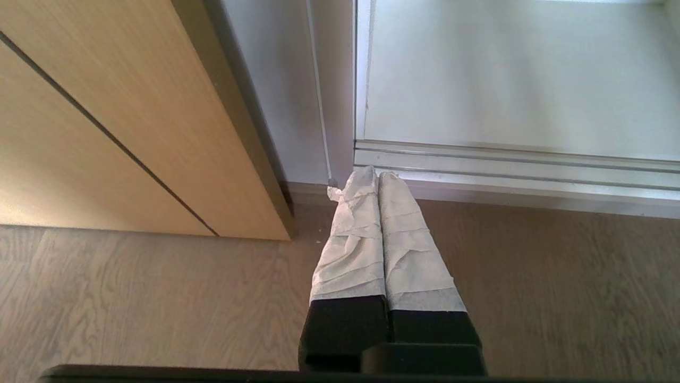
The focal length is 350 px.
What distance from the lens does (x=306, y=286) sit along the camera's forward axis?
0.67m

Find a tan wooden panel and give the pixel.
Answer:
(107, 133)
